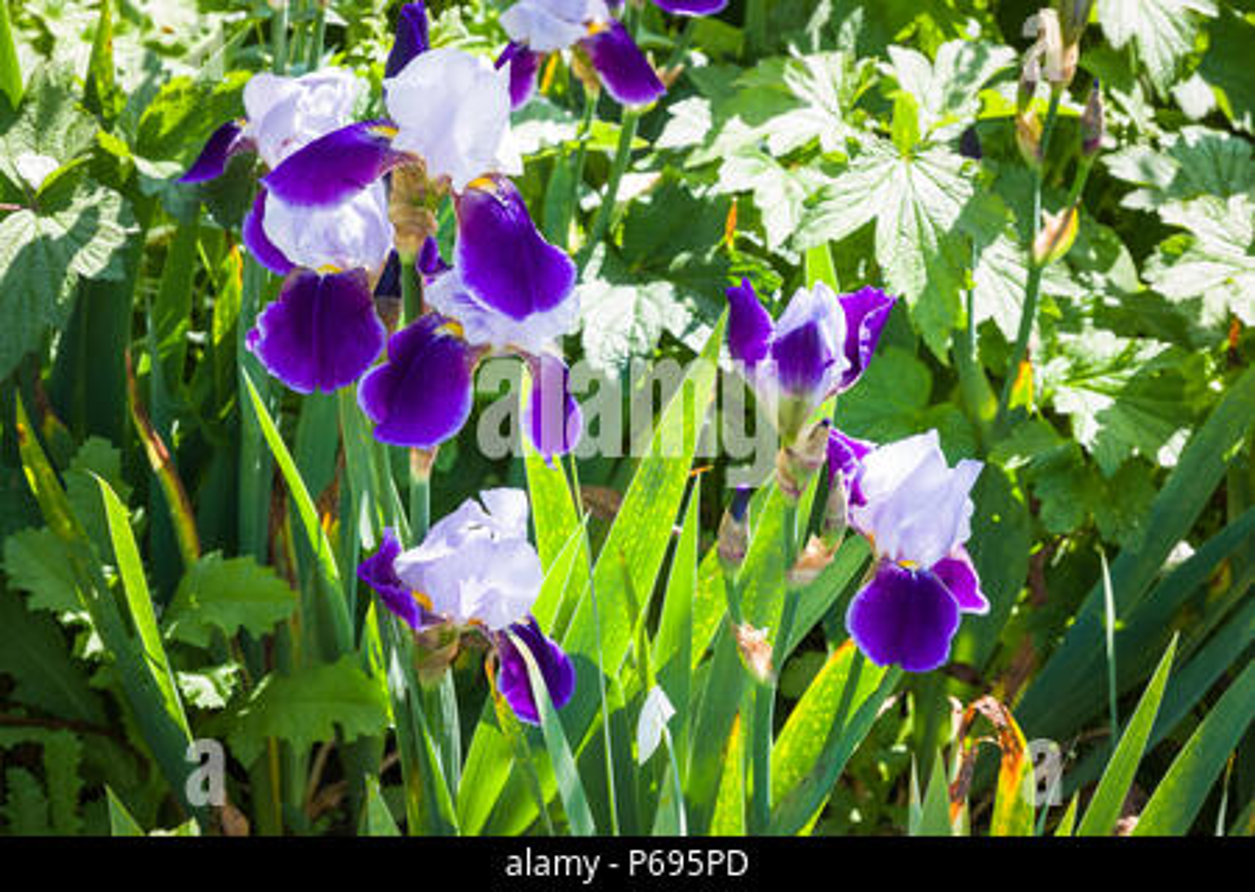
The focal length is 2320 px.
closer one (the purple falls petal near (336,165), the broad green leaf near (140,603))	the purple falls petal
